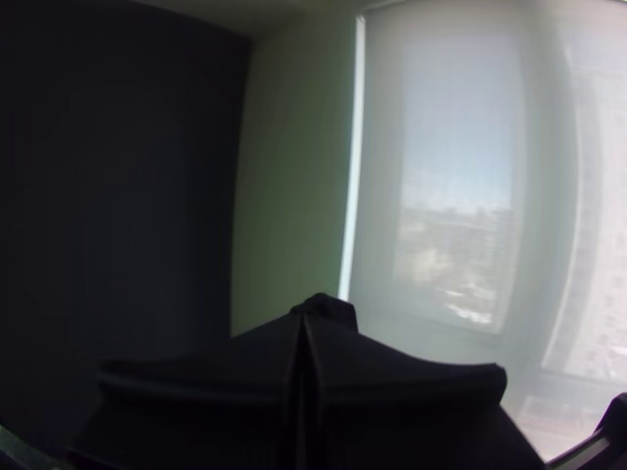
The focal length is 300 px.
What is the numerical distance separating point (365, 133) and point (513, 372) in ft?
2.52

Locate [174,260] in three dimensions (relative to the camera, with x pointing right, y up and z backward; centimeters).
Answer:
(-50.1, -9.2, -100.3)

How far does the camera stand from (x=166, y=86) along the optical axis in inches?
34.30

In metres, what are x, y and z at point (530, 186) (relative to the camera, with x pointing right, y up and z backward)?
(0.501, 0.113, -0.554)

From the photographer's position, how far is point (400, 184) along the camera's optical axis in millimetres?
769

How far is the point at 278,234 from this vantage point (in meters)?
1.06

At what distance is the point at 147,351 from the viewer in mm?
925

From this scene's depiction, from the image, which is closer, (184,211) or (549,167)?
(549,167)

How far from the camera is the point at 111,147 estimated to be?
77.0 centimetres

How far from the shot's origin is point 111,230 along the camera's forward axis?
0.81 meters

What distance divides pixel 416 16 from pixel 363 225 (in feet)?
2.18

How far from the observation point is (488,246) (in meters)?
0.63

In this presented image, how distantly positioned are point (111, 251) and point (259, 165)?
2.036 ft

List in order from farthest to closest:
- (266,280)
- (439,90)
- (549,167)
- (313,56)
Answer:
(266,280) → (313,56) → (439,90) → (549,167)

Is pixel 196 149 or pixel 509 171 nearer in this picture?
pixel 509 171

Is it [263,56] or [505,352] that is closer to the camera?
[505,352]

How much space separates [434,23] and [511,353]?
0.91 m

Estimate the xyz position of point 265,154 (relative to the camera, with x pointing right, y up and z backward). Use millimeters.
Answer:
(-179, 302, -1088)

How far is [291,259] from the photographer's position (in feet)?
3.37

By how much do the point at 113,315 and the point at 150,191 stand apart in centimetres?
44.6

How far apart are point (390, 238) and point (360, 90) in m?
0.45

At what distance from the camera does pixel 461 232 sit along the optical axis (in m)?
0.67

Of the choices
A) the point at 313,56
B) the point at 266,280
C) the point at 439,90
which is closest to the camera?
the point at 439,90
